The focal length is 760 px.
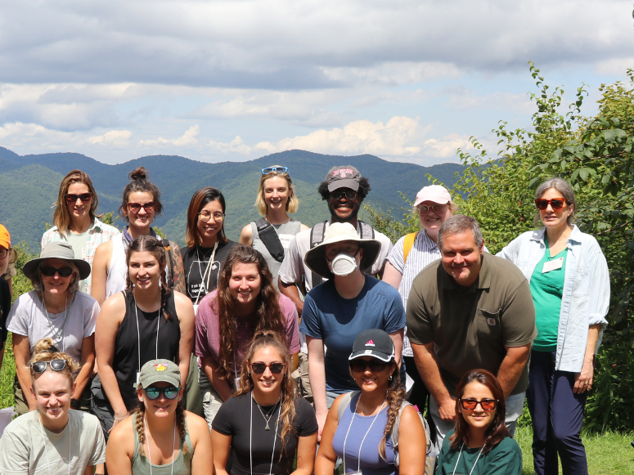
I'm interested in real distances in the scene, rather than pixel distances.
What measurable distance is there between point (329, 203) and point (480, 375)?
158 centimetres

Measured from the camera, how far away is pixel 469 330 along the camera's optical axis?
421cm

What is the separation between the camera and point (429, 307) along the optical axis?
13.9ft

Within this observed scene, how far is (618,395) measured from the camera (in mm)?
8751

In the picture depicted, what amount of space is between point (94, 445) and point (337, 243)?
1720mm

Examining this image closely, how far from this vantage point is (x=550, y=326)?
4.53 m

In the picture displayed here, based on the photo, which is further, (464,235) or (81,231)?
(81,231)

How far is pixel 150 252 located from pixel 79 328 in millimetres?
693

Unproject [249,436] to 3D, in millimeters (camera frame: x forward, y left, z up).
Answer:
(4114, 369, -1075)

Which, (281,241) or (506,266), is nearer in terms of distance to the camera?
(506,266)

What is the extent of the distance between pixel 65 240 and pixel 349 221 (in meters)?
1.93

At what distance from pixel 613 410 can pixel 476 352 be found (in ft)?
17.2

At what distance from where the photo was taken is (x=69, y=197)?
517 cm

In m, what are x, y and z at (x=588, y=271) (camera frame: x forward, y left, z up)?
(4.46, -1.57, -0.20)

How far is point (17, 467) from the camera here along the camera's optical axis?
3.85 m

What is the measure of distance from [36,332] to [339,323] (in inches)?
69.5

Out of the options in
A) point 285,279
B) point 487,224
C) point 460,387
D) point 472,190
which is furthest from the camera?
point 472,190

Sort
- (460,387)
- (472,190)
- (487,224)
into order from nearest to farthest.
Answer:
(460,387)
(487,224)
(472,190)

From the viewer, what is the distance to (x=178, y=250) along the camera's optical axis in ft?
16.3

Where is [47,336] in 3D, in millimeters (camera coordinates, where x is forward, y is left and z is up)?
(4375, 1575, -576)

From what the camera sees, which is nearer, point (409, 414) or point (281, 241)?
point (409, 414)

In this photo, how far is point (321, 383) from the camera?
14.2ft

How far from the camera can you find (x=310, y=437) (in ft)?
13.7
